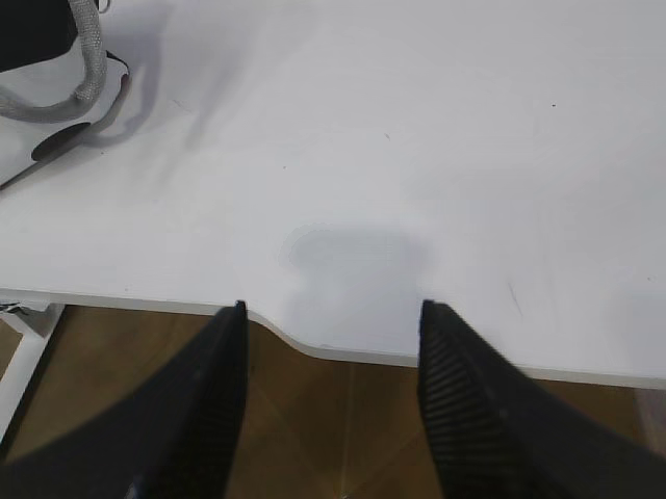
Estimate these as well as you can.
How far do you reckon point (598, 465) is from the spot at pixel (302, 344) in centimeters?
It's about 27.7 cm.

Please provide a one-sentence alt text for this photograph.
Two dark gripper fingers extend toward a mostly bare white tabletop, with a black object and a thick grey cord in the upper left corner.

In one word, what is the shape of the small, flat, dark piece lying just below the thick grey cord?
Oval

Find the real distance, not the image one, between point (136, 424) and point (158, 478). I need it in centimeters.
Just about 1.2 cm.

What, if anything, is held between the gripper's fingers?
The gripper is not holding anything between its fingers.

